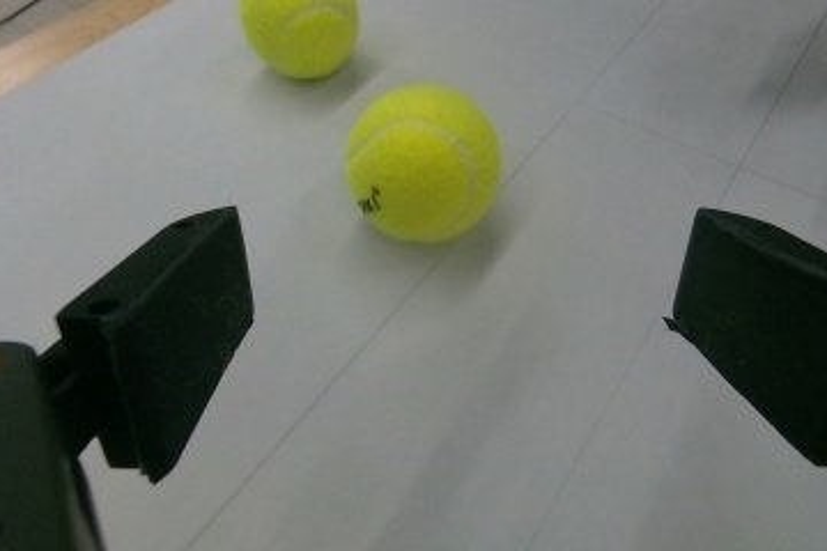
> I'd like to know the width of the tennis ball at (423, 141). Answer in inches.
2.4 inches
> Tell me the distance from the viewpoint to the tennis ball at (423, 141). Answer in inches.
7.3 inches
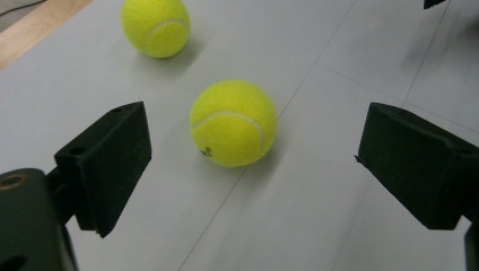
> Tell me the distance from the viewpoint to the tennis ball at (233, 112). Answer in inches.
6.3 inches
